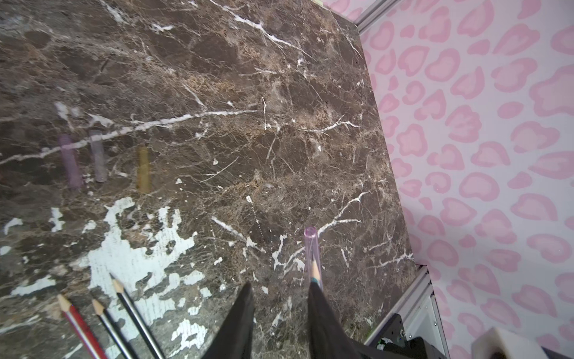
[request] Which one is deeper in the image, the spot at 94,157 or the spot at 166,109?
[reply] The spot at 166,109
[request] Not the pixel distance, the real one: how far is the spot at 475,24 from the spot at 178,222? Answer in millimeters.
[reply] 723 millimeters
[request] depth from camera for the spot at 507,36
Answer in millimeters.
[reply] 431 millimeters
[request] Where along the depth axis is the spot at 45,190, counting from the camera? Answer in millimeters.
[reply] 178 millimeters
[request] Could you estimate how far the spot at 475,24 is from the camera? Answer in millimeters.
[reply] 463 millimeters
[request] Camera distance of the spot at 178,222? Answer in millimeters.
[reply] 235 millimeters
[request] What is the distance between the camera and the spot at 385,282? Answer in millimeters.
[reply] 464 millimeters
